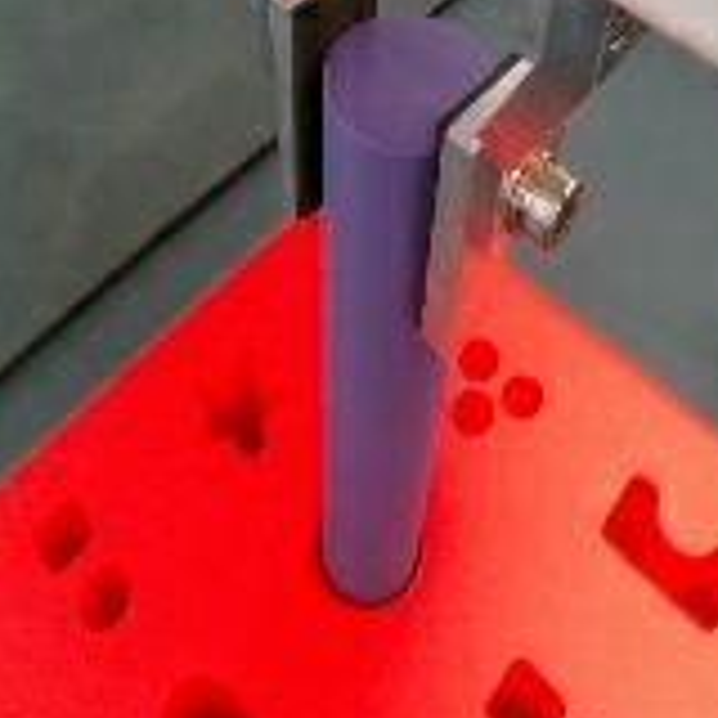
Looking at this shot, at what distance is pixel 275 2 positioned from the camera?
12.8 centimetres

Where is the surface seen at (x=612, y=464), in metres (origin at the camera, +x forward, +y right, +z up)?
(0.252, 0.090, -0.028)

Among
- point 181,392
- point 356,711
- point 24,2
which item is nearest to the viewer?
point 356,711

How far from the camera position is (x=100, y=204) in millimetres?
357

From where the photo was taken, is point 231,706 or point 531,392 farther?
point 531,392

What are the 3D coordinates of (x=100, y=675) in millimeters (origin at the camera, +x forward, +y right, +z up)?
(213, -80, -74)

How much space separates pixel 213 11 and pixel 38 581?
0.261m

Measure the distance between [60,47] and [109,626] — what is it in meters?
0.221

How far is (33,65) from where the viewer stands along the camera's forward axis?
337 mm

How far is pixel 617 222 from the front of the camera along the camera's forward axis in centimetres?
38.9

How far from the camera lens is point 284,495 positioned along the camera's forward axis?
0.245 m

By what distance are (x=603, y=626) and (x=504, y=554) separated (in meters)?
0.035

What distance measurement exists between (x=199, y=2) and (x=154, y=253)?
0.109 m

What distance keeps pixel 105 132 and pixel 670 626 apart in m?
0.305

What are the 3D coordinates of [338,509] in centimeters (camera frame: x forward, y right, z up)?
(20.2, -0.6, -3.3)

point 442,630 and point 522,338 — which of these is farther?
point 522,338

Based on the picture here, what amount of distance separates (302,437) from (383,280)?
12.4 cm

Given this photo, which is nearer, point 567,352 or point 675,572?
point 675,572

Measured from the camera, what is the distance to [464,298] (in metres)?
0.128

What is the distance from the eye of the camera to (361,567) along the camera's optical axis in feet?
0.698

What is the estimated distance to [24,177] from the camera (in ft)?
1.099

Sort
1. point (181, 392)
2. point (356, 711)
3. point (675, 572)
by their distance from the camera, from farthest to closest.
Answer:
point (181, 392)
point (675, 572)
point (356, 711)

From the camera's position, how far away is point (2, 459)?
1.019 feet
